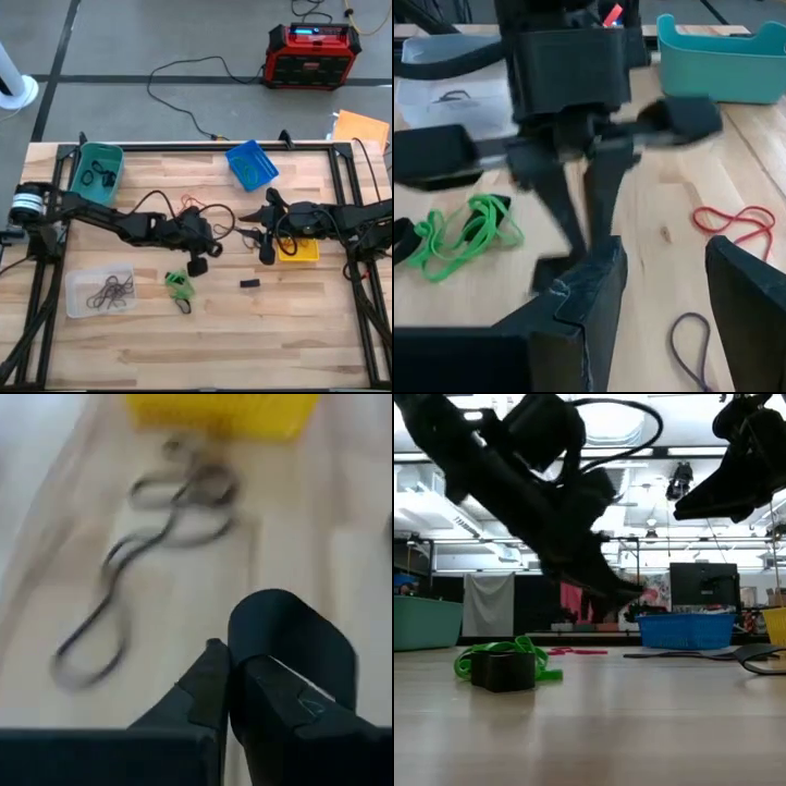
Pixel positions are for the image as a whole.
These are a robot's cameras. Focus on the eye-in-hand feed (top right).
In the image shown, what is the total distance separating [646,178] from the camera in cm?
37.9

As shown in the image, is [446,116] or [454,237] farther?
[446,116]

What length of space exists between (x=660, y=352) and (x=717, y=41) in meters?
0.492

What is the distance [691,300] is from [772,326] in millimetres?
222

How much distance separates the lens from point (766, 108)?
0.480m

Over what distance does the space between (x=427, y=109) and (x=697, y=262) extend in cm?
29.6

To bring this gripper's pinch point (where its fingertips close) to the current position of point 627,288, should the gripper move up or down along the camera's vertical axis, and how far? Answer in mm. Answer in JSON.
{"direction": "down", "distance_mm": 56}

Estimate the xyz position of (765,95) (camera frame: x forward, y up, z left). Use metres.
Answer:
(0.470, 0.142, -0.248)

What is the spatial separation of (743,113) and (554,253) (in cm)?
33.4

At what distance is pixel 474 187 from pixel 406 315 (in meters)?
0.137

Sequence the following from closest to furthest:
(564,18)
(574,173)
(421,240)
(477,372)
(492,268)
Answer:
(477,372), (564,18), (492,268), (421,240), (574,173)

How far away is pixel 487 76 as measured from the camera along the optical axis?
0.534m

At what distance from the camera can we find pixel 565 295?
0.069 m

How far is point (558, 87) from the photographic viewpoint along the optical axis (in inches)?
6.47

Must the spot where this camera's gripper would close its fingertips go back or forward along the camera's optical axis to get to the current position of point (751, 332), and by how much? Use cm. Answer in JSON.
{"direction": "back", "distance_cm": 3.5}

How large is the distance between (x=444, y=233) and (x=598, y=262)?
0.279 meters

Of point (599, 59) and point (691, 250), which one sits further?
point (691, 250)

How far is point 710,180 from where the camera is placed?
0.373 m

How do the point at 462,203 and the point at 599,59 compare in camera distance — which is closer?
the point at 599,59

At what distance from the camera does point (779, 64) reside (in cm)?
43.2

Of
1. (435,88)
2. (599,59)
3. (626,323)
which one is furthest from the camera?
(435,88)

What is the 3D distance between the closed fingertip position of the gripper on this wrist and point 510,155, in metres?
0.117

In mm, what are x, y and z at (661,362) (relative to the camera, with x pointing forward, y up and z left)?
(241, -115, -50)

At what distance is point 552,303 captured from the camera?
6.7 cm

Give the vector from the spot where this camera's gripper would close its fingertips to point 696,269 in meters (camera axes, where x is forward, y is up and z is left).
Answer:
(0.186, -0.045, -0.065)

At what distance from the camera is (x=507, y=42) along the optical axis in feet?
0.676

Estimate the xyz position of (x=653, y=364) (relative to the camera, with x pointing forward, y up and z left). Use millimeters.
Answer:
(240, -116, -44)
